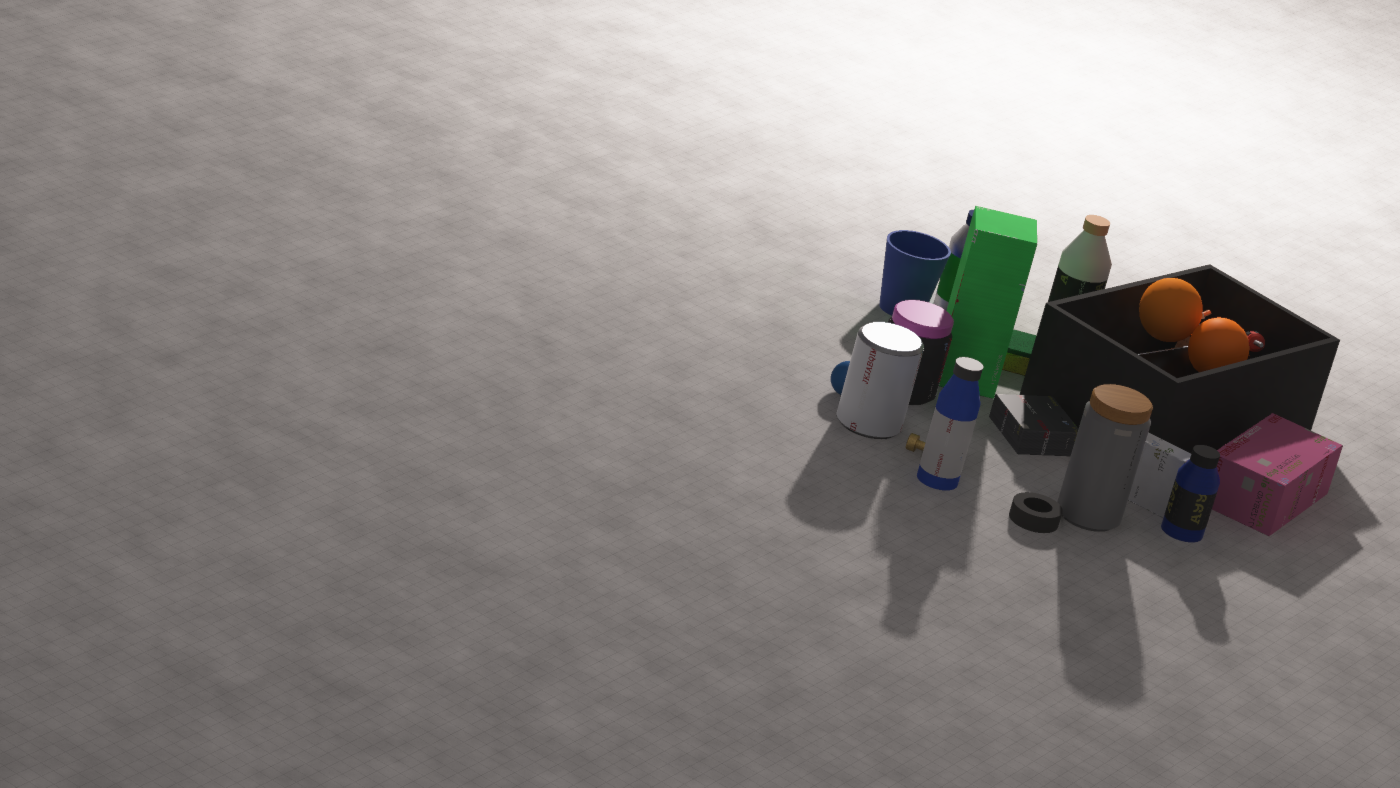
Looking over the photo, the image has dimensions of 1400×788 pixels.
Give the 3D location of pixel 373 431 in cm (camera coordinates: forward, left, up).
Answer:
(423.4, 33.8, -3.9)

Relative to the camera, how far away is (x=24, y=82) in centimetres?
482.8

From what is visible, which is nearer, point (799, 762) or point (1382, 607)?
point (799, 762)

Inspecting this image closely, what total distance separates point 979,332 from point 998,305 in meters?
0.04

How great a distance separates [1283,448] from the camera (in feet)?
14.88

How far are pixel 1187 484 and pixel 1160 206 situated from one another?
3.081ft

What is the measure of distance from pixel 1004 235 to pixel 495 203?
63.9 cm

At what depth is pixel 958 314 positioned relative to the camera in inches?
180.89

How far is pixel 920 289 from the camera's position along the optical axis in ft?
15.61

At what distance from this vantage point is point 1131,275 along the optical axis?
504.5cm

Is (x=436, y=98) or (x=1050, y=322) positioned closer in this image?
(x=1050, y=322)

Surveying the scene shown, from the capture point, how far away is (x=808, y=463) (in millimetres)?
4390

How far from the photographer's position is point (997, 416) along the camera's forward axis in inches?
179.97

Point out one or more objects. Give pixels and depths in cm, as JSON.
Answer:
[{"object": "box", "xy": [1034, 424], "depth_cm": 452.9}, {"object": "bottle", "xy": [951, 427], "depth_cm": 436.9}]

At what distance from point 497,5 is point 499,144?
0.46 metres

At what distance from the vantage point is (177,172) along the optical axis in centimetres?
469.7

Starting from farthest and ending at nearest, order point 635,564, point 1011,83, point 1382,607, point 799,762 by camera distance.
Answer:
point 1011,83 > point 1382,607 > point 635,564 > point 799,762

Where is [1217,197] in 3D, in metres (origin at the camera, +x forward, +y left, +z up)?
(5.340, -0.676, 0.257)
